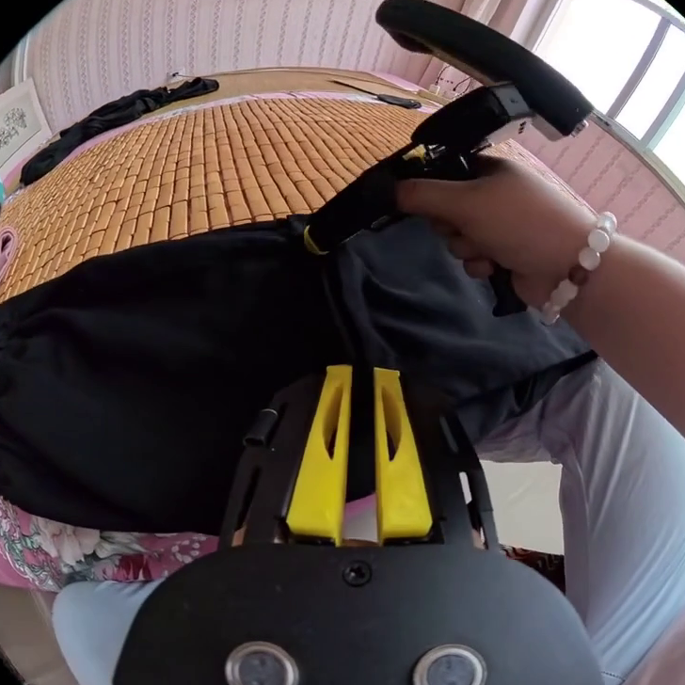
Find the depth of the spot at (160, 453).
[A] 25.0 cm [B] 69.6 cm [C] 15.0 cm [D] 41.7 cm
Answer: [C] 15.0 cm
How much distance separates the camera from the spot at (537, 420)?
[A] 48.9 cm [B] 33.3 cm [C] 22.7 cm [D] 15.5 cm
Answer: [B] 33.3 cm
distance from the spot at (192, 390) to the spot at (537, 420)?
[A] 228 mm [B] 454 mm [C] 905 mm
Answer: [B] 454 mm
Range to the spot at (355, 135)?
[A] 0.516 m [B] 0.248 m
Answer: [A] 0.516 m
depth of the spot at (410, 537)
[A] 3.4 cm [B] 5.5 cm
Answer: [B] 5.5 cm
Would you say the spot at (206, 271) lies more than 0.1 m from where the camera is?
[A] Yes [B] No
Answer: [A] Yes
